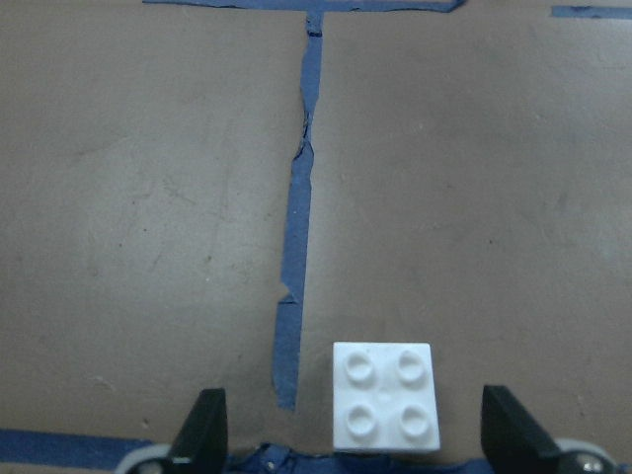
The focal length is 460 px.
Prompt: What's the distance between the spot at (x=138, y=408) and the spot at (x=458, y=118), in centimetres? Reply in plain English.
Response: The direct distance between the spot at (x=138, y=408) and the spot at (x=458, y=118) works out to 18.9 centimetres.

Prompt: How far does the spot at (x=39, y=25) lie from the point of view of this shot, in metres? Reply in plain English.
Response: The spot at (x=39, y=25) sits 0.264 metres from the camera.

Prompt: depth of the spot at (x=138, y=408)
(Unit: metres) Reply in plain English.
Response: The z-distance from the camera to the spot at (x=138, y=408) is 0.163 metres.

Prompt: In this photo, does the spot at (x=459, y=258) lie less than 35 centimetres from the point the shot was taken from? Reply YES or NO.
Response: YES

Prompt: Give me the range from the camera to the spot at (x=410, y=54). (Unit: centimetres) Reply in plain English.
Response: The z-distance from the camera to the spot at (x=410, y=54) is 24.8 centimetres.

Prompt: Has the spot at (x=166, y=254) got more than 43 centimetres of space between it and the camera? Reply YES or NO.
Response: NO

